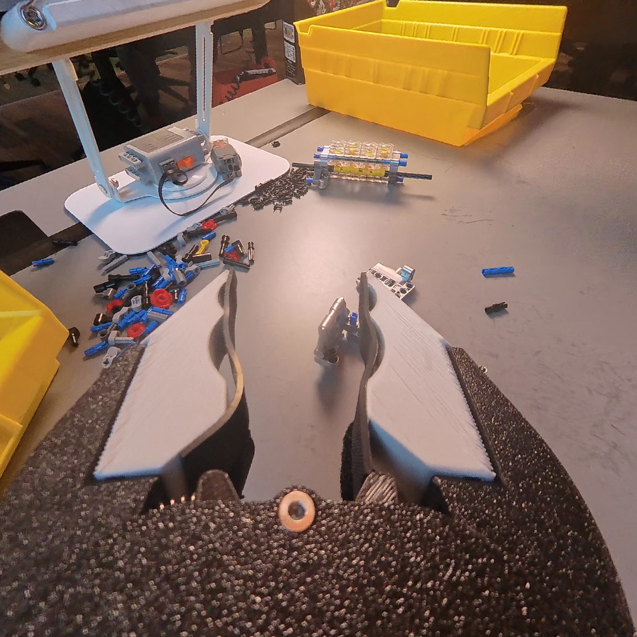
Prompt: Q: distance between point (560, 82) and the grey motor box at (165, 158)?
A: 10.1 in
B: 16.0 in
C: 25.4 in
Response: C

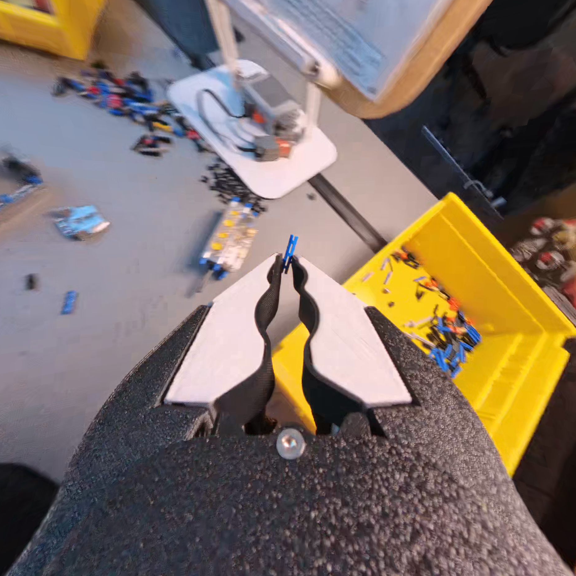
Prompt: Q: distance between point (272, 421) and the small blue pin at (289, 251)?
A: 44.2 in
B: 14.7 in
C: 8.5 in
D: 25.5 in
Response: C

